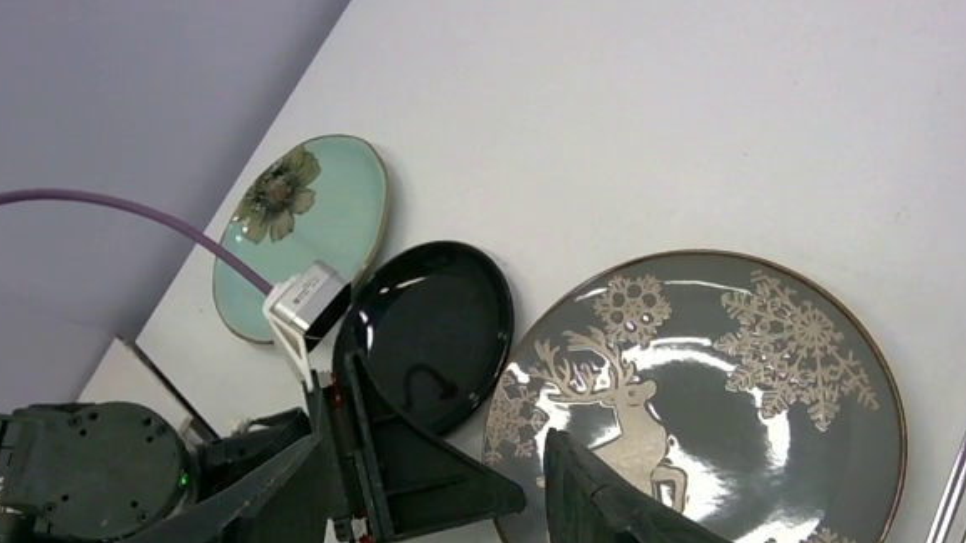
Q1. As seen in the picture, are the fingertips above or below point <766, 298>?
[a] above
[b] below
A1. [b]

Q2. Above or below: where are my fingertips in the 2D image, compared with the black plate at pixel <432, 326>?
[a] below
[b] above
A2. [a]

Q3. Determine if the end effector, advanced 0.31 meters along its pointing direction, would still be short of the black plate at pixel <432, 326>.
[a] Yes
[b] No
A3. [b]

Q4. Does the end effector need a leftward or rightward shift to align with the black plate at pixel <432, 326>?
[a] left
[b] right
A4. [a]

